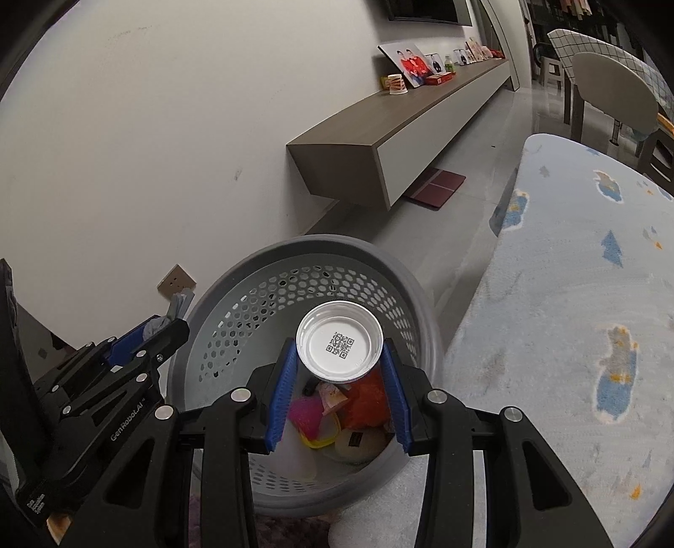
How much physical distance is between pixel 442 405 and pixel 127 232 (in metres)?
0.685

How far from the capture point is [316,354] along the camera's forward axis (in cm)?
12.4

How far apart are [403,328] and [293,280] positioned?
0.464 feet

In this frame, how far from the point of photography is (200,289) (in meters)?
0.670

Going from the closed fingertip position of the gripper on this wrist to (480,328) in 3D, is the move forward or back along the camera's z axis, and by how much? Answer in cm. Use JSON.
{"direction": "forward", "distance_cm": 4.7}

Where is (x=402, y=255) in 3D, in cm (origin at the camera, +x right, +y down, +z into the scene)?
(20.5, -10.4, 80.9)

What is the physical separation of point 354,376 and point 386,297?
14.3 centimetres

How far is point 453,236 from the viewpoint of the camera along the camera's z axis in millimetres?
791

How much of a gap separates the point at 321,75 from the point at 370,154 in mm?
430

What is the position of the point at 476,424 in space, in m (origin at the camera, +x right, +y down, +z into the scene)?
(0.044, 0.044, 0.067)

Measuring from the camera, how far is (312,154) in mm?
664

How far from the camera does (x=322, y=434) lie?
374mm

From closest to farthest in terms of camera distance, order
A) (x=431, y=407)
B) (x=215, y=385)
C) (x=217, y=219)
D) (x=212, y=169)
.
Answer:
(x=431, y=407), (x=215, y=385), (x=212, y=169), (x=217, y=219)

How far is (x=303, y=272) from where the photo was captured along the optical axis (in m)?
0.299

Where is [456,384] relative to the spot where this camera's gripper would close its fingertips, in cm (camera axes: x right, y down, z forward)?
(8.1, 3.1, 3.0)

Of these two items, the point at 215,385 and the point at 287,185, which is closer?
the point at 215,385

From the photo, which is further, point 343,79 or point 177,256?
point 343,79

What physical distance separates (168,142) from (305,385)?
626 millimetres

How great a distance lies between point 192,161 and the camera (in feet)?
1.688

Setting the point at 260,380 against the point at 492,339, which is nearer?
the point at 260,380

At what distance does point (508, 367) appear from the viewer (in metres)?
0.151

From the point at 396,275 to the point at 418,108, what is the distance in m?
0.701

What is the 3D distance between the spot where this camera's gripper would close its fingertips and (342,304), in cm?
2.9

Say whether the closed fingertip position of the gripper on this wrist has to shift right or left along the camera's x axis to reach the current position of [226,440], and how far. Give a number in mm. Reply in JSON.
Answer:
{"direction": "left", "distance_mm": 32}

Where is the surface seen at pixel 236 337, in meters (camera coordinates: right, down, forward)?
(-0.130, 0.063, 0.308)

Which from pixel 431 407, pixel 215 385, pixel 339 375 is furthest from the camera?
pixel 215 385

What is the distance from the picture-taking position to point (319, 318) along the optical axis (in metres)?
0.131
